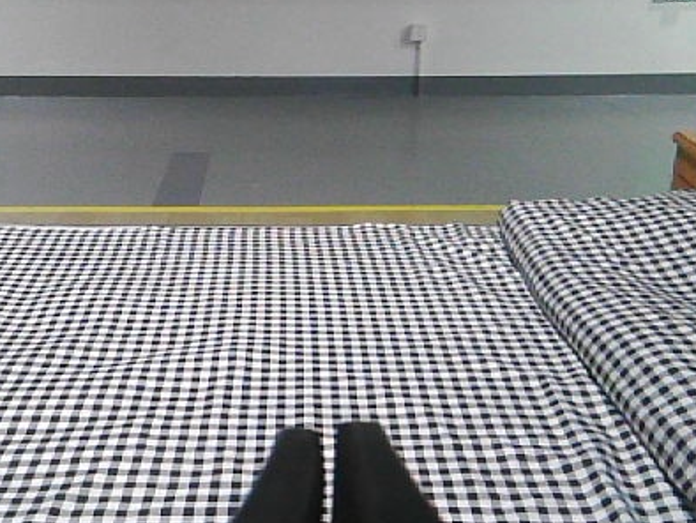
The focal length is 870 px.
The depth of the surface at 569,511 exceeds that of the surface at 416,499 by 0.74 meters.
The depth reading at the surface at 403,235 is 1.48 meters.
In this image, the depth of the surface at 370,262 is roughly 1.38 meters.
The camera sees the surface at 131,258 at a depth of 1.38 meters.
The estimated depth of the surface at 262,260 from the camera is 1.38 meters.
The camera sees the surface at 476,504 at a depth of 0.84 meters.
